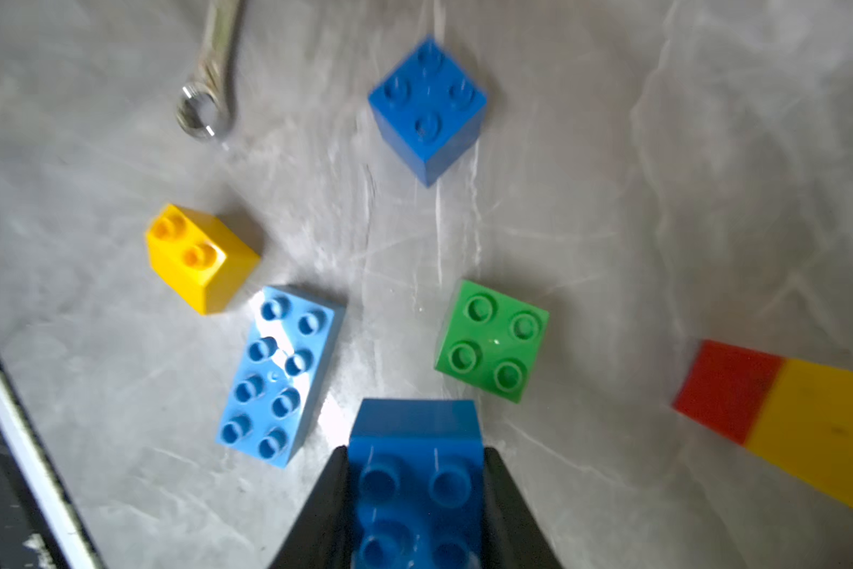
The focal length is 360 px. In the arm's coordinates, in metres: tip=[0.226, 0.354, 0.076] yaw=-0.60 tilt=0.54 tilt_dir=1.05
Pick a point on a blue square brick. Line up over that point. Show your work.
Blue square brick: pixel (415, 443)
Going straight down, the gripper lands at: (418, 468)
Error right in the image: about 0.000 m
Error up in the image: about 0.011 m
Image right, in the arm's axes = (cos(yaw), sin(yaw)) = (cos(-0.60), sin(-0.60)) = (0.825, -0.565)
Image up, in the arm's axes = (-sin(yaw), cos(yaw)) = (0.565, 0.825)
Move = error right * image right + error up * image up = 0.000 * (0.825, -0.565) + 0.011 * (0.565, 0.825) = (0.006, 0.009) m
Goal = tip + move = (0.226, 0.354) + (0.006, 0.009) = (0.232, 0.363) m
Distance to move = sqrt(0.006^2 + 0.009^2) = 0.011 m
Already lined up (within 0.02 m)? 0.011 < 0.02, so yes
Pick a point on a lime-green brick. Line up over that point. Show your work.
Lime-green brick: pixel (495, 328)
Going straight down, the gripper lands at: (418, 468)
Error right in the image: about 0.025 m
Error up in the image: about 0.031 m
Image right, in the arm's axes = (cos(yaw), sin(yaw)) = (cos(-0.60), sin(-0.60)) = (0.825, -0.565)
Image up, in the arm's axes = (-sin(yaw), cos(yaw)) = (0.565, 0.825)
Move = error right * image right + error up * image up = 0.025 * (0.825, -0.565) + 0.031 * (0.565, 0.825) = (0.038, 0.011) m
Goal = tip + move = (0.226, 0.354) + (0.038, 0.011) = (0.264, 0.365) m
Distance to move = sqrt(0.038^2 + 0.011^2) = 0.040 m
Already lined up (within 0.02 m)? 0.040 >= 0.02, so no
